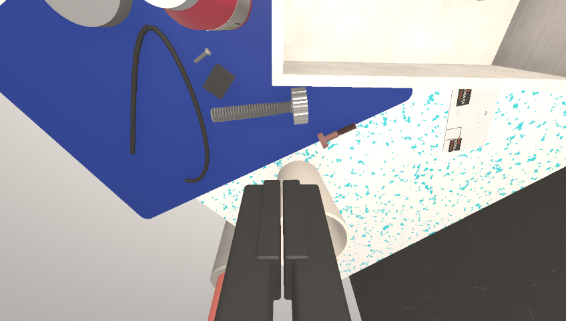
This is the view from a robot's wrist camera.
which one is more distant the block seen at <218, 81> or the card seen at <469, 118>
card
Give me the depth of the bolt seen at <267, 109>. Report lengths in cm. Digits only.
23.9
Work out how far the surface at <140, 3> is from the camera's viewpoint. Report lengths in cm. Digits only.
21.2
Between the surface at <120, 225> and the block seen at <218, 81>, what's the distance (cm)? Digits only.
143.0
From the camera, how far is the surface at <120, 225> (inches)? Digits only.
50.7
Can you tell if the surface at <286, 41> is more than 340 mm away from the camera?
No
